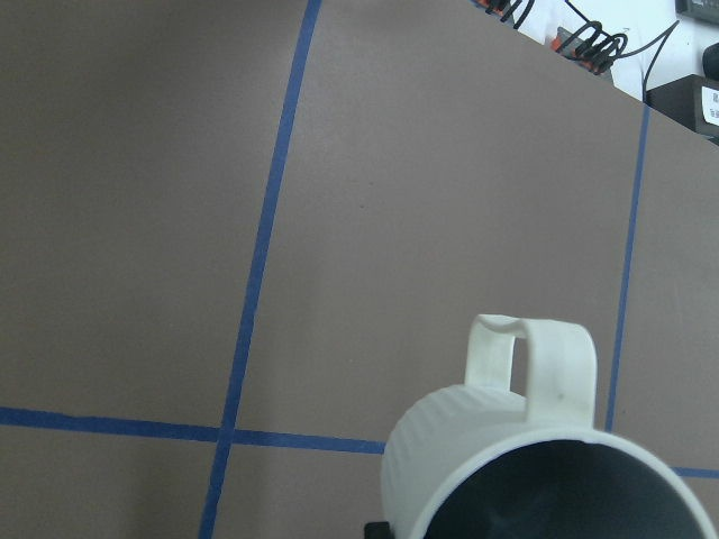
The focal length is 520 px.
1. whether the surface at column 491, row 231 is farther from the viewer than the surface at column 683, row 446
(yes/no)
no
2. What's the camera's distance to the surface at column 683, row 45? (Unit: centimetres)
80.4 centimetres
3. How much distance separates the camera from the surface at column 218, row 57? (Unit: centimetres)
37.0 centimetres
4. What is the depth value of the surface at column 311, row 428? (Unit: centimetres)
39.0 centimetres
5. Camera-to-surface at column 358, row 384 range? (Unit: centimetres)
40.9 centimetres
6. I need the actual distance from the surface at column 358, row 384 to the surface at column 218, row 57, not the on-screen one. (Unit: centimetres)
26.3 centimetres
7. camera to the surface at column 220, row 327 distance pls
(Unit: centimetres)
36.3 centimetres
